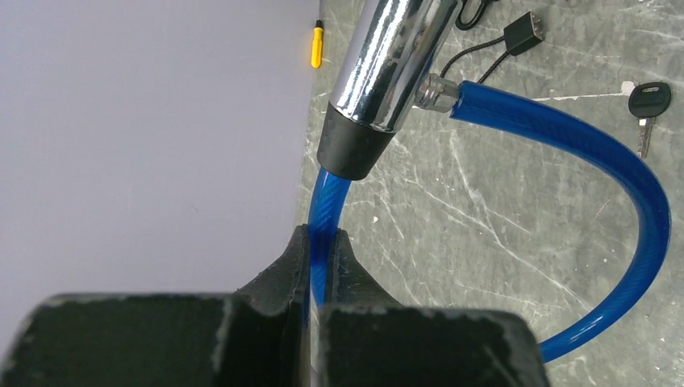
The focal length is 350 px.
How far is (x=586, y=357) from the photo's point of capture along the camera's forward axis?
1.042ft

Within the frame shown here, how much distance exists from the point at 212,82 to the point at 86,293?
0.434m

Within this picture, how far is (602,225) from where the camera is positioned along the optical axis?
0.314 m

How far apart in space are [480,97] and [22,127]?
0.668m

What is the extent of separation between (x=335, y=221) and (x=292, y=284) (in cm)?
4.6

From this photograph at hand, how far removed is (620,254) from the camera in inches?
11.90

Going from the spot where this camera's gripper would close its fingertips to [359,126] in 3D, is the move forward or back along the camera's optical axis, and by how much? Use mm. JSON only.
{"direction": "back", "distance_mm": 46}

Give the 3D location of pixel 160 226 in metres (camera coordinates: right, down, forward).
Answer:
(-0.336, 0.057, 0.646)

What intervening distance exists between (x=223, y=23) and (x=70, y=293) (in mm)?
546

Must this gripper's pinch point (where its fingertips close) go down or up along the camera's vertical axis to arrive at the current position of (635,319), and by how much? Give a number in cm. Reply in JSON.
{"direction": "down", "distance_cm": 8.7}

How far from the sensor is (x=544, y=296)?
1.148 feet

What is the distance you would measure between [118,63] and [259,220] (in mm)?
379

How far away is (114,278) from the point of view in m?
0.617

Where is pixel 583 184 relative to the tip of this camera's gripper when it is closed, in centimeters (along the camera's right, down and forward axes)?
(23.7, -2.8, 18.0)

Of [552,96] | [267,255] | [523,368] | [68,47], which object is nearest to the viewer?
[523,368]

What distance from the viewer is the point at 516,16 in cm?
39.4

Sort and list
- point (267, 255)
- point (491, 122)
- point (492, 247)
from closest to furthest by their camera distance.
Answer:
1. point (491, 122)
2. point (492, 247)
3. point (267, 255)

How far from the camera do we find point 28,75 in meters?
0.511

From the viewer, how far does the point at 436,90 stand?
105 millimetres

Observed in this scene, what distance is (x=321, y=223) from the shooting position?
0.128 m

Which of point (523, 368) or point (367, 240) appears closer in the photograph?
point (523, 368)

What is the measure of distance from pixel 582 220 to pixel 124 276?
700 millimetres

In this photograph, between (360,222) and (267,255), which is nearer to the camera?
(360,222)

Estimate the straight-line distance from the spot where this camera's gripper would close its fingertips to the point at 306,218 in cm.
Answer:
60.9

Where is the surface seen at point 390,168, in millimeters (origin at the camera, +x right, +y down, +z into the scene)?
(78, -42, 549)

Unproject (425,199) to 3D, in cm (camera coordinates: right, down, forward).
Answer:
(11.7, 0.5, 48.5)

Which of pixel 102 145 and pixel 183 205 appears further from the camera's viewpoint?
pixel 183 205
